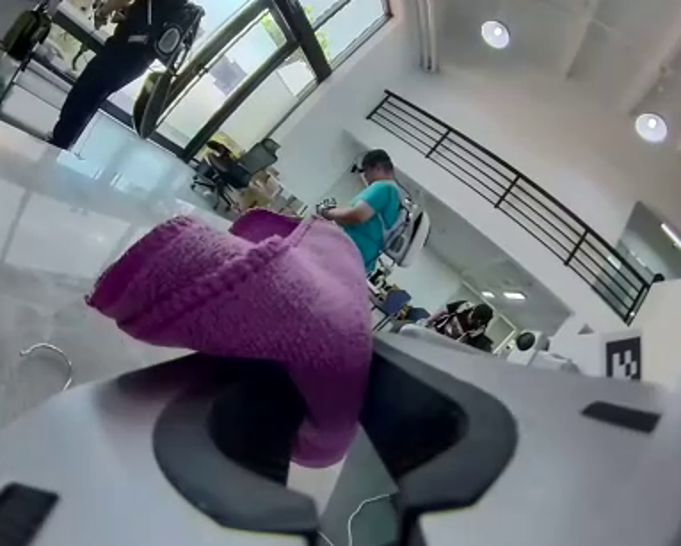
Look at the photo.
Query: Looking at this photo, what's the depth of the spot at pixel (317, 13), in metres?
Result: 2.81 m.
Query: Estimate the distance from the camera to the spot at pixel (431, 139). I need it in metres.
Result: 4.61 m.
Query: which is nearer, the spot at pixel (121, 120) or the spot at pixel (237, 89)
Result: The spot at pixel (121, 120).
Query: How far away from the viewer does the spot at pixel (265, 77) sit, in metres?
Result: 3.11 m.
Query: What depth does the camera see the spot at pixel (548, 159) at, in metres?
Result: 4.02 m.
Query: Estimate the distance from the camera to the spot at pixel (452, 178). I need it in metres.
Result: 4.42 m.
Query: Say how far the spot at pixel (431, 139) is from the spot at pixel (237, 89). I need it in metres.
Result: 3.64 m.
